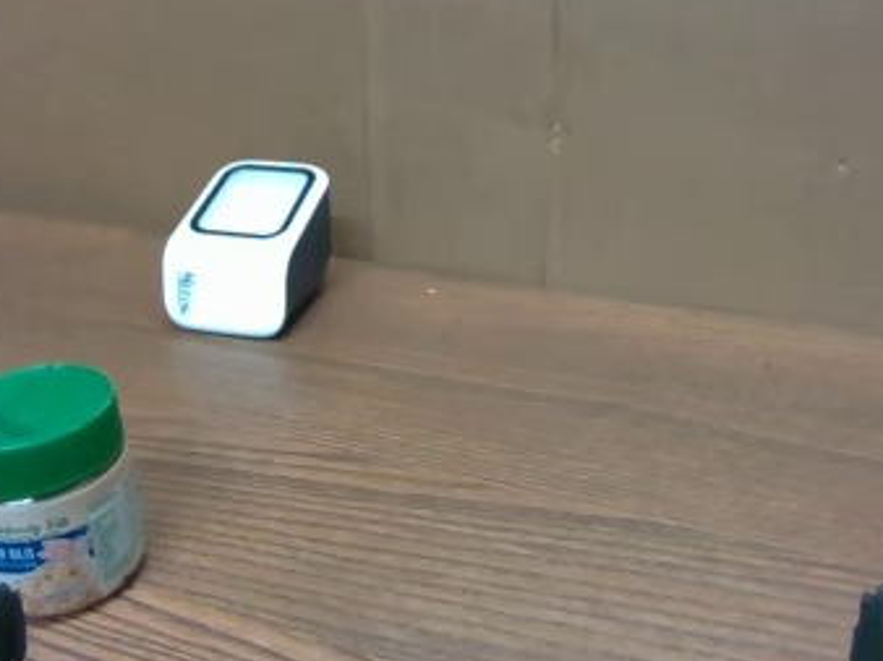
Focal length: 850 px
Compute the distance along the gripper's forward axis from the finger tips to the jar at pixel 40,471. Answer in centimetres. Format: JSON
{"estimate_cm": 18.5}

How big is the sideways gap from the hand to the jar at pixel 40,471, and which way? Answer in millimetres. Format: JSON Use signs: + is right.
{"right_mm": -154}

